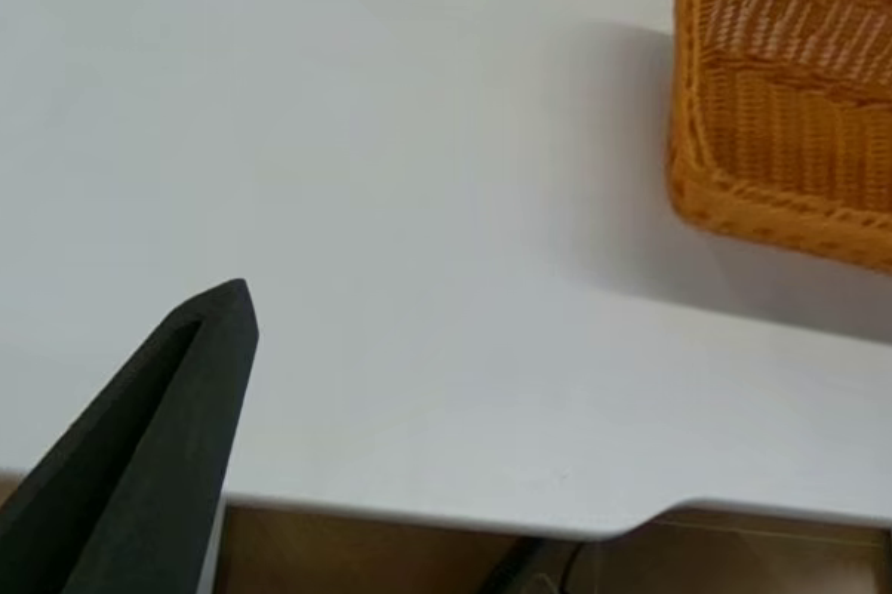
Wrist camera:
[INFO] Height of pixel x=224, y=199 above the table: 0 mm
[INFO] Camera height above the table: 471 mm
